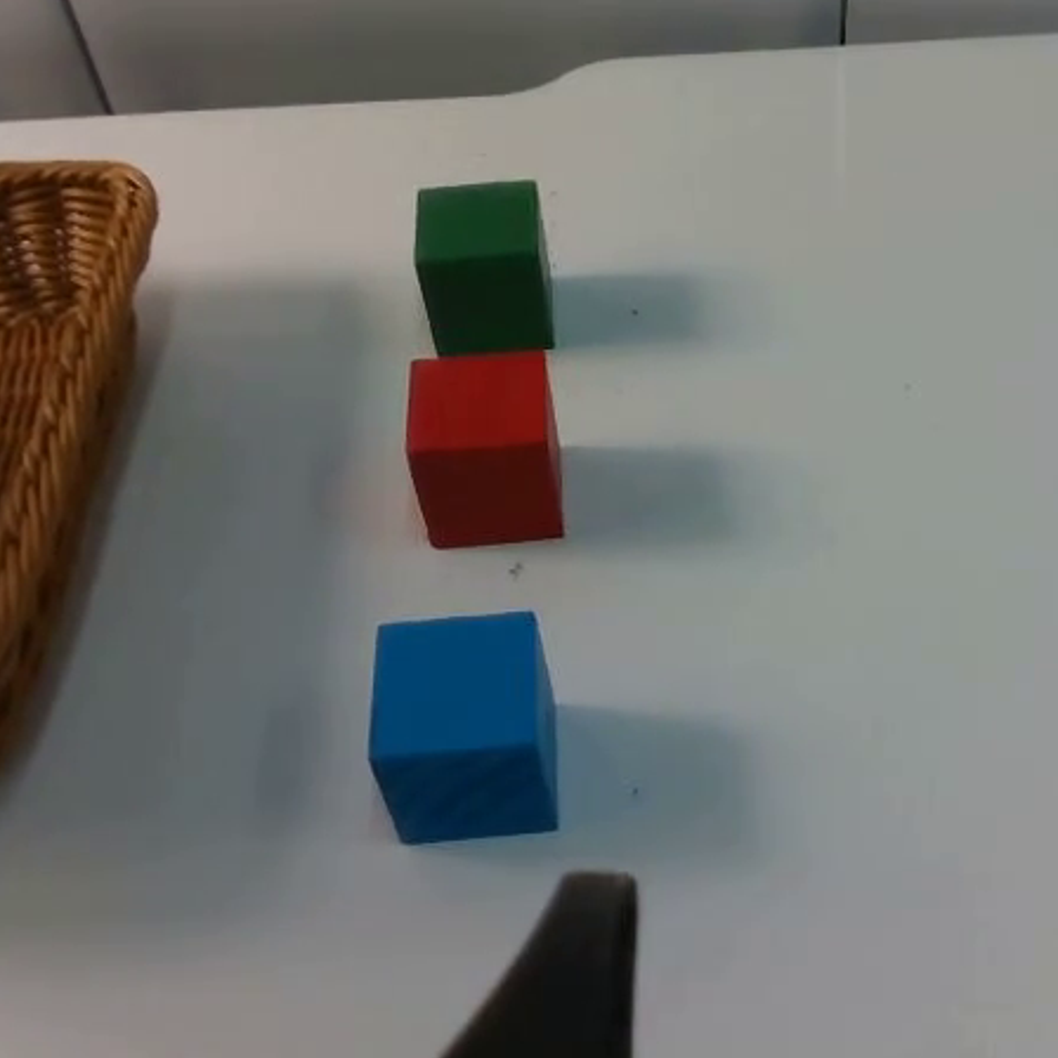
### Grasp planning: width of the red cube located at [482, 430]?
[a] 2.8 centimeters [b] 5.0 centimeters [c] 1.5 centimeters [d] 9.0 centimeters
b

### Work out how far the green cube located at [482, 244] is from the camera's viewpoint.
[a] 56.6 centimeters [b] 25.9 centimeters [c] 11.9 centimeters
a

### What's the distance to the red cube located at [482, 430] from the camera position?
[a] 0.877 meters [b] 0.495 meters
b

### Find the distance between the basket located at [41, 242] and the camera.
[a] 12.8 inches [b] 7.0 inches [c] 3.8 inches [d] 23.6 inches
d

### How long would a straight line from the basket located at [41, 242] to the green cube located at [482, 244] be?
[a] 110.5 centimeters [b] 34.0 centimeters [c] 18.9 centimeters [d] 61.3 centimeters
c

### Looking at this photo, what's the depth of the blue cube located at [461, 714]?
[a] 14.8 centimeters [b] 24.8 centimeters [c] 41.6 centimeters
c

